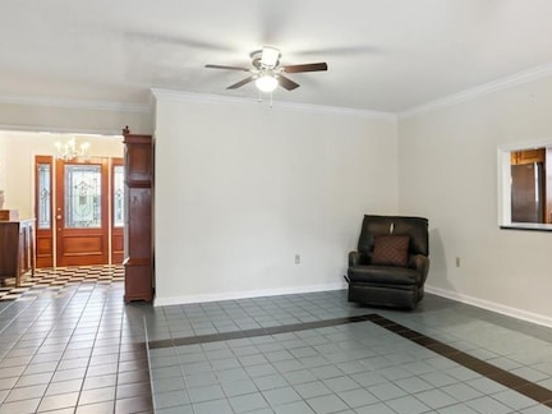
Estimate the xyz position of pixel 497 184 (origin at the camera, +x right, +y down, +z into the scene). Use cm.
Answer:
(249, -25, 451)

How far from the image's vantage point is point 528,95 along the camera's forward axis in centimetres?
416

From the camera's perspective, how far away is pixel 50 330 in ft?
13.8

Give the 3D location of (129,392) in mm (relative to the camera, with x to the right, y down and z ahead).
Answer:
(-953, 1222, 2781)

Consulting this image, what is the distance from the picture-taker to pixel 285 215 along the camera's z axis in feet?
18.5

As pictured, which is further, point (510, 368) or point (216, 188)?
point (216, 188)

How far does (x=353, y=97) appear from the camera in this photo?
526 centimetres

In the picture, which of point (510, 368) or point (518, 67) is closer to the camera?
point (510, 368)

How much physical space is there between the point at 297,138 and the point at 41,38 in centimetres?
311

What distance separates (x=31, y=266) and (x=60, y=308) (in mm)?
3057

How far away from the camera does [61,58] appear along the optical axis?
4026 mm

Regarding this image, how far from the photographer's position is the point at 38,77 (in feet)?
15.3

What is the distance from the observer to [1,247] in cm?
653

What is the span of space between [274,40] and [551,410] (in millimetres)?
3244

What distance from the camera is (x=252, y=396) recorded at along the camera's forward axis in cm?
265

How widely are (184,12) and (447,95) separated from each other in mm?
3462

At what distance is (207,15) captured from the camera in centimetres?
305

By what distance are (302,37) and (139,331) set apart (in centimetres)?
307

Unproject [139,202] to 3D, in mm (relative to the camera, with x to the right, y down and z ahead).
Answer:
(-1719, -55, 5421)

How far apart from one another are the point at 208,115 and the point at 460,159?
10.5ft

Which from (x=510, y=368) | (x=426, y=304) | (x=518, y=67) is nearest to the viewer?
(x=510, y=368)

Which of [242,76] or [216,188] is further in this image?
[216,188]

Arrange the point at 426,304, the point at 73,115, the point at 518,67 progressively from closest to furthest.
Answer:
the point at 518,67 → the point at 426,304 → the point at 73,115
